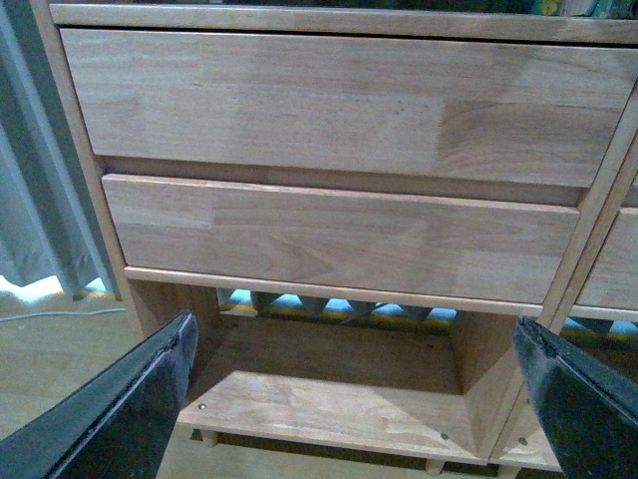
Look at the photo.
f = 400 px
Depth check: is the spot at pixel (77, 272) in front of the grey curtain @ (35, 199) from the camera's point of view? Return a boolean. false
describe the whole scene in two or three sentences A light wooden unit with two wide front panels stands on a tan floor, with an empty open shelf at the bottom. A grey curtain hangs on the left, with a pale cable on the floor near it. Two black ridged gripper fingers reach in from the lower left and right.
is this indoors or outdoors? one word Indoors
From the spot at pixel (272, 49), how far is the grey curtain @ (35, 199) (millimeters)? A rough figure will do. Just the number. 913
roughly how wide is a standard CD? About 12 cm across
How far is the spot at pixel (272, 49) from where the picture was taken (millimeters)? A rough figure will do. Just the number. 370
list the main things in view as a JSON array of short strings ["wooden cabinet", "grey curtain", "floor", "white cable", "black gripper fingers"]
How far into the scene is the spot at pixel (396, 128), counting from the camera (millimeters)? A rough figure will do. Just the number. 395
